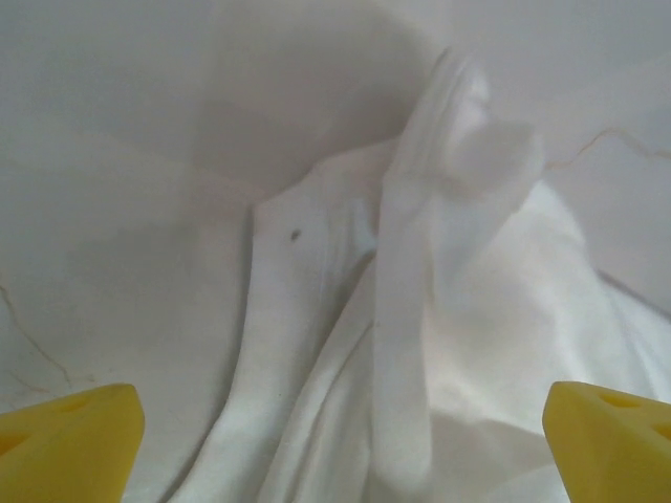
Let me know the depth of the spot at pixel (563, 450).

Estimated at 8.8 cm.

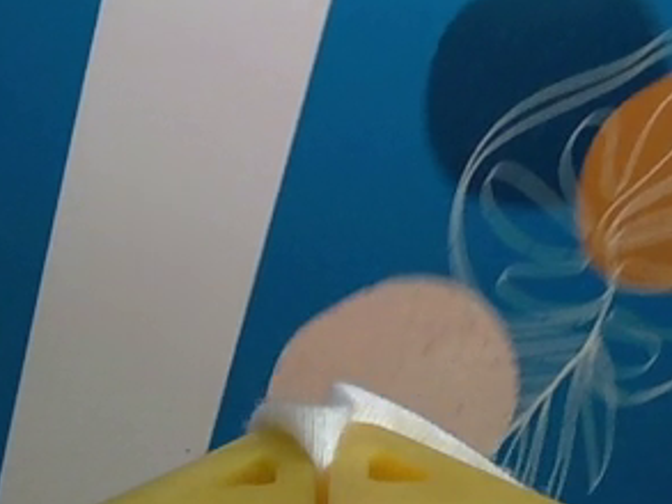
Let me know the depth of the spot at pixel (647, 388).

Estimated at 64.7 cm.

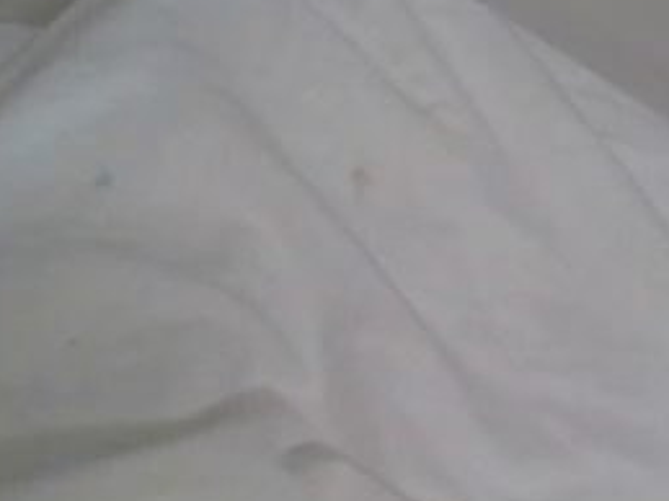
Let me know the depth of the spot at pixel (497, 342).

Estimated at 34.7 cm.

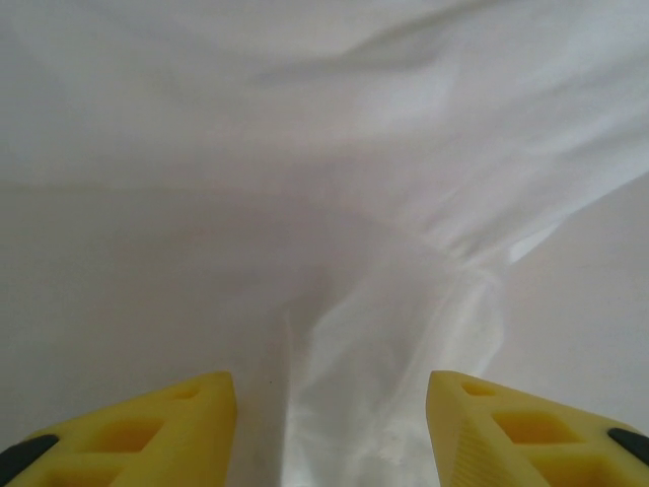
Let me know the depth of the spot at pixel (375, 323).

Estimated at 13.3 cm.

